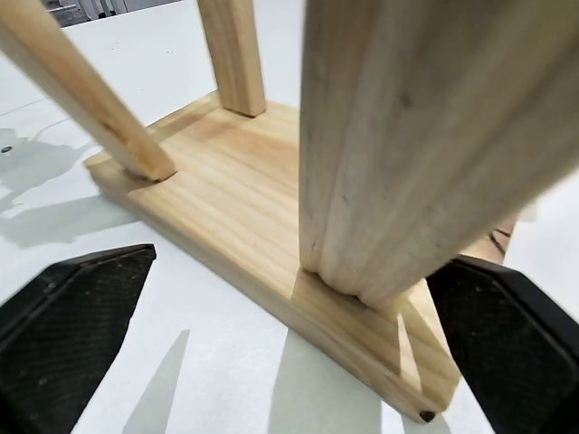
Report the depth value at point 279,174. I need it in millimeters. No need to be exact. Leave out the unit.
Answer: 182
Depth reading at point 263,415? I need it in millimeters. No need to be exact. Leave out the unit.
Answer: 114
Straight-line distance, point 263,415 to point 523,81? I need it in millimeters. No need to be exact. Leave out the unit.
Answer: 130
Say the depth of point 39,62. I need it in millimeters. No need to be exact. Leave out the unit.
Answer: 119
